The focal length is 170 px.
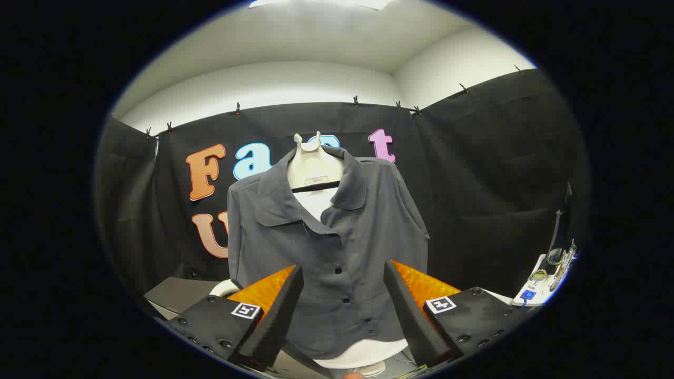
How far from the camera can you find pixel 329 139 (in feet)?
3.230

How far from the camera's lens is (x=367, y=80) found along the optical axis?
1.361m

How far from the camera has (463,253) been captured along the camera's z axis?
0.892m

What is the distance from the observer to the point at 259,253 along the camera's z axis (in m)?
0.283

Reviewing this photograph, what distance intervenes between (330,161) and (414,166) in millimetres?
967

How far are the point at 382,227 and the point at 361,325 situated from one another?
0.286m

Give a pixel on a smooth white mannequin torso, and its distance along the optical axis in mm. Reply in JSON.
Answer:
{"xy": [315, 168], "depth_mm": 345}

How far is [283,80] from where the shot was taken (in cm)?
111.2

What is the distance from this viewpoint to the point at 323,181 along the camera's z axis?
33.9 cm

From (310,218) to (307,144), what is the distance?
0.177 m

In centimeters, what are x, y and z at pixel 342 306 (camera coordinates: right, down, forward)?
(0.2, 27.6, 30.4)

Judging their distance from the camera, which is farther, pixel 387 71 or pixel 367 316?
pixel 387 71

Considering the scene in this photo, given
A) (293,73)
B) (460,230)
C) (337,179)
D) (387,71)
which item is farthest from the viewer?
(387,71)

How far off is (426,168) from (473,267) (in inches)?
35.51

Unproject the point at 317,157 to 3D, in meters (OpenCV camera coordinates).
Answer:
(-0.051, -0.094, 0.354)

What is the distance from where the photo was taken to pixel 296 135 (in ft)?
1.089

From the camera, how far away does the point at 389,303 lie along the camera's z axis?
1.053 ft

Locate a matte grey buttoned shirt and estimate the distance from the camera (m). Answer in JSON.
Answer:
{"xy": [337, 247], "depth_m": 0.320}

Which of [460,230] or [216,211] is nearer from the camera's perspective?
[216,211]
